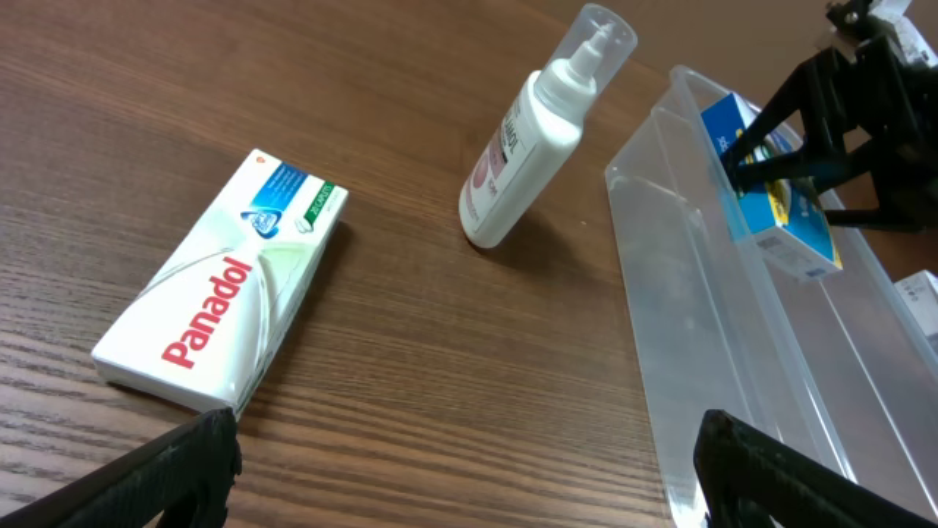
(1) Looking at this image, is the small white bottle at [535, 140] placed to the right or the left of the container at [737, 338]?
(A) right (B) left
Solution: (B) left
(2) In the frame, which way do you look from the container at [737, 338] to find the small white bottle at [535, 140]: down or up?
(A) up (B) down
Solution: (A) up
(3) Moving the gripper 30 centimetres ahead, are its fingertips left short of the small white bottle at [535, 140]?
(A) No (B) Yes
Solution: (A) No
